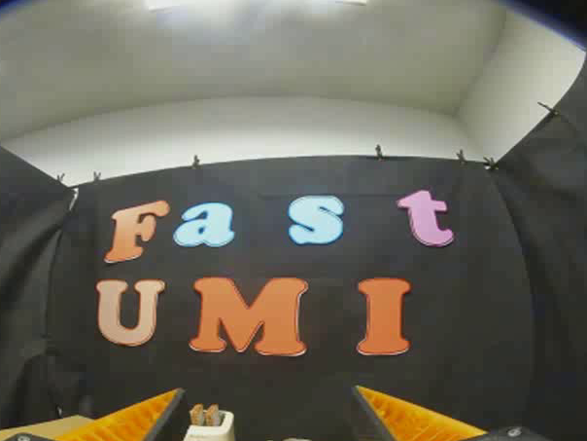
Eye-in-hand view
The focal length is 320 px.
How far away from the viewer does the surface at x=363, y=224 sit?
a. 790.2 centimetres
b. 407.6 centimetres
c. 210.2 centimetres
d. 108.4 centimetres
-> d
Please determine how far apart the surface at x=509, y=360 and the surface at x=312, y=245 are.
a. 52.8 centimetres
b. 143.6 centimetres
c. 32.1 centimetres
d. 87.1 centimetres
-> d
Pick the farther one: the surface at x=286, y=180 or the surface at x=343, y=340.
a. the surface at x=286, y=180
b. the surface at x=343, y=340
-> a
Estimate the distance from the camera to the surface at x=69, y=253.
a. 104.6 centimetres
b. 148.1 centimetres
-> a
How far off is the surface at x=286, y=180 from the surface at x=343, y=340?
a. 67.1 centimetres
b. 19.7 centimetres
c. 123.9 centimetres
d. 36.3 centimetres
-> a
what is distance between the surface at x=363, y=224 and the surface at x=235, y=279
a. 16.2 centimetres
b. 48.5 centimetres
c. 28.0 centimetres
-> b
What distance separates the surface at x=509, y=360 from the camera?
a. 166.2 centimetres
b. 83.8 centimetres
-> b
